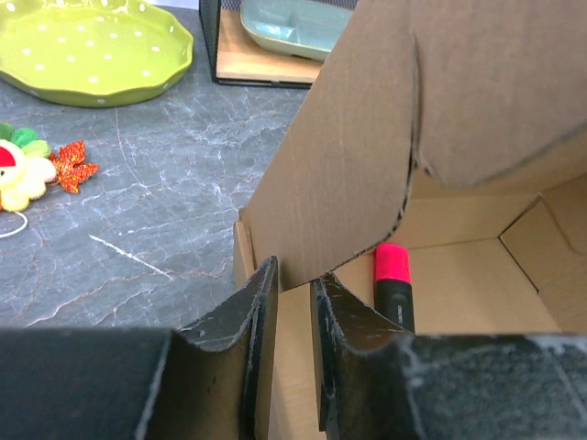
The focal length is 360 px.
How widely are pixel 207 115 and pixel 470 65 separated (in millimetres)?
326

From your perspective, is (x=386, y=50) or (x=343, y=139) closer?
(x=386, y=50)

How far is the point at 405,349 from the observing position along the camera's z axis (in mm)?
38

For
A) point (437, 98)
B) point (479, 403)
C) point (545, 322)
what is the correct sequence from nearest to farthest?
1. point (479, 403)
2. point (437, 98)
3. point (545, 322)

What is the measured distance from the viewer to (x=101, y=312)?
21.9cm

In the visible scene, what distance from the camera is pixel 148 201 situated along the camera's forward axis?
0.277 meters

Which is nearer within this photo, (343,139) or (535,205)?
(343,139)

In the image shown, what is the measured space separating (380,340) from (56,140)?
0.321 metres

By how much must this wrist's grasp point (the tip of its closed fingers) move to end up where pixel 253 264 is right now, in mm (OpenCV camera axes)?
(-22, 4, 43)

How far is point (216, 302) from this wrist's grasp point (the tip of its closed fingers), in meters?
0.111

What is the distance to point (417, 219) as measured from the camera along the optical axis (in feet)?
0.870

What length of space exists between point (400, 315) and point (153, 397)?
0.723 feet

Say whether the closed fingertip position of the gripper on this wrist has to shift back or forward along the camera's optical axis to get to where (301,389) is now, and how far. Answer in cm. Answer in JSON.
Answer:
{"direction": "forward", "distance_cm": 6.2}

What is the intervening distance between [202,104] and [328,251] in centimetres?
30.2

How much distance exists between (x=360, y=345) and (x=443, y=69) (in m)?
0.055

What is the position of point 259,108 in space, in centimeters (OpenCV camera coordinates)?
(-4.2, -11.9, 38.1)

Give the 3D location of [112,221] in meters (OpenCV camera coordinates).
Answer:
(-0.135, 0.000, 0.259)

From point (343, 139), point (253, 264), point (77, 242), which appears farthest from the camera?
point (77, 242)

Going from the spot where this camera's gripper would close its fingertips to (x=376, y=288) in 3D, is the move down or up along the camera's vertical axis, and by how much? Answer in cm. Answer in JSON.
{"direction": "down", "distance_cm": 3.0}

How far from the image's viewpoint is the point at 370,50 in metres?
0.087

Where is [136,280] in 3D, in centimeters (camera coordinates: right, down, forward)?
(-10.7, 3.9, 23.7)

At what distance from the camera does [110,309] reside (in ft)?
0.727

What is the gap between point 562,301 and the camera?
27.6cm

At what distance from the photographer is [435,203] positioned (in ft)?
0.835

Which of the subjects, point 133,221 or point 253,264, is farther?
point 133,221

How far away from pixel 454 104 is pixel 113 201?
265 millimetres

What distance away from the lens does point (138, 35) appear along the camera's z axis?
39.8 cm
